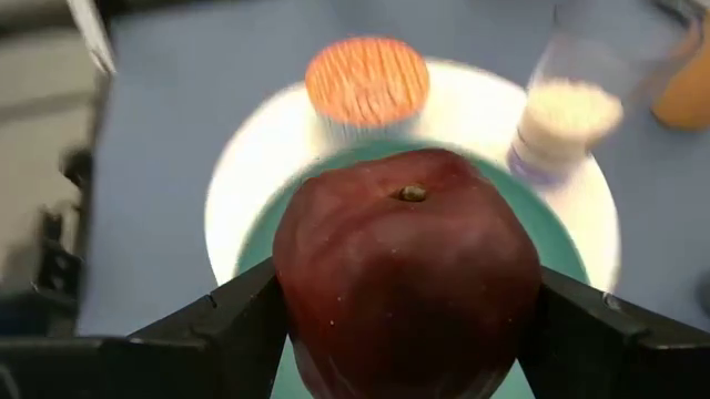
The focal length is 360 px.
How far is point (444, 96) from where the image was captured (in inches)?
15.46

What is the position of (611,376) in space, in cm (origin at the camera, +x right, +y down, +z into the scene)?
(4.3, 3.0, 6.0)

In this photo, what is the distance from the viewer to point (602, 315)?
0.210 feet

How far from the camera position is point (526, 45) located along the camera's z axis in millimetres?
433

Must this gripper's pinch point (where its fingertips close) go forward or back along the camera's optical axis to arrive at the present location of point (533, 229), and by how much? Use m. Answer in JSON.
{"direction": "forward", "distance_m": 0.166}

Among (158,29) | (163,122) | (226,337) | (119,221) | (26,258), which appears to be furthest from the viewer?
(158,29)

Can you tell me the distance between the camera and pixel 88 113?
0.403 m

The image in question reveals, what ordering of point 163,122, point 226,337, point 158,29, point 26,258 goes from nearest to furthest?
point 226,337
point 26,258
point 163,122
point 158,29

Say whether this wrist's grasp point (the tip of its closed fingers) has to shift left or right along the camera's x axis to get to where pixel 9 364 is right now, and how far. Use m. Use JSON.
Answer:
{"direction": "left", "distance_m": 0.044}

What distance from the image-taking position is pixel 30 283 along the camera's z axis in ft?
0.831

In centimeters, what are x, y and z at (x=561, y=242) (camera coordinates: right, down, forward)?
(14.9, 3.0, 26.1)

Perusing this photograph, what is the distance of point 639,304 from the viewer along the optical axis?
269 mm

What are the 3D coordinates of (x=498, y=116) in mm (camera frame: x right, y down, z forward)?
(147, -88, 375)

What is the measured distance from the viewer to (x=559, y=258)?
25.8 centimetres

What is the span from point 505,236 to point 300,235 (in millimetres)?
43

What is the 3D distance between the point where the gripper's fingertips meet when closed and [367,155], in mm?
217

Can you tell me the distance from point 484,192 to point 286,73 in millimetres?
390

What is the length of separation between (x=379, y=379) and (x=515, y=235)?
0.130 ft

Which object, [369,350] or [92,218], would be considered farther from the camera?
[92,218]

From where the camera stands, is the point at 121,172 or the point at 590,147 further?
the point at 121,172

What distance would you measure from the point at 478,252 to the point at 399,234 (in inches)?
0.61

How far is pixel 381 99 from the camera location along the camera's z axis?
1.062 feet

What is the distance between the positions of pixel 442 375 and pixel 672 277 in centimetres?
31.1

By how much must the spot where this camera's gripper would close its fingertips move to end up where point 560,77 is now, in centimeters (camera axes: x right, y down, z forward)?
(13.7, -10.9, 15.0)

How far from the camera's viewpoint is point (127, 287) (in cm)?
29.5

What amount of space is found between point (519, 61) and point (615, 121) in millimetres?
197

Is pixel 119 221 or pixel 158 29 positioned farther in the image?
pixel 158 29
